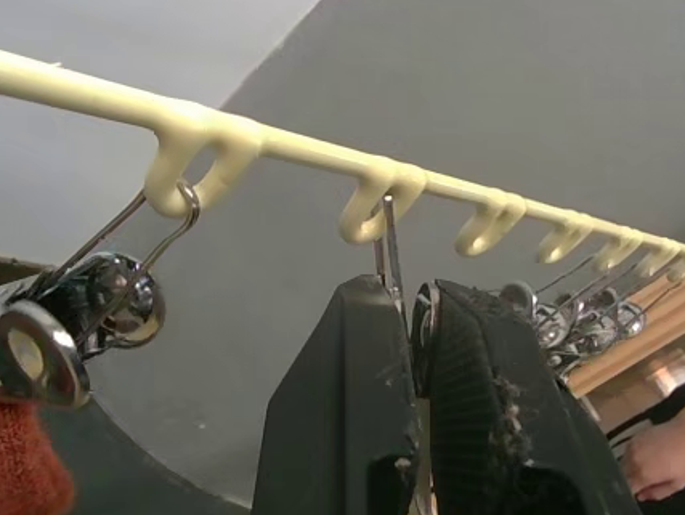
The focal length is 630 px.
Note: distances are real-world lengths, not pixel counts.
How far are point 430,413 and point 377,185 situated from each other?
5.6 cm

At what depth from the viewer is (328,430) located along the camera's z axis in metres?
0.066

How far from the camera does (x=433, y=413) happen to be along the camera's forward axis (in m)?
0.082

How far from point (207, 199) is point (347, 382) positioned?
0.062m

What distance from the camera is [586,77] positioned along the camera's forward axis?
1.899 ft

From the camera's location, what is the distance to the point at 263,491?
0.064m

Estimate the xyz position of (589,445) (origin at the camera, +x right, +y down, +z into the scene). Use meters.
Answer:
(0.027, 0.020, 0.067)

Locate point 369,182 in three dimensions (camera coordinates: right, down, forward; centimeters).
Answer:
(0.5, -1.5, 12.7)

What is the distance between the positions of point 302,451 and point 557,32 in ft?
1.991

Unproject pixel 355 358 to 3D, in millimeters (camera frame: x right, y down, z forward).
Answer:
(1, 12, 73)

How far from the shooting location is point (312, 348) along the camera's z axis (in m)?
0.081

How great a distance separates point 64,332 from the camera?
0.121m

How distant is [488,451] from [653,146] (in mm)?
591

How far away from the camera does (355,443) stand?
63mm

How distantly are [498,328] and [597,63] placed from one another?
56.6 centimetres

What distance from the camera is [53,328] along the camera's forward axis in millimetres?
121

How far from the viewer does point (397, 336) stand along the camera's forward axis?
7.8 cm

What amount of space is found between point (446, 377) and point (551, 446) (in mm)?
19
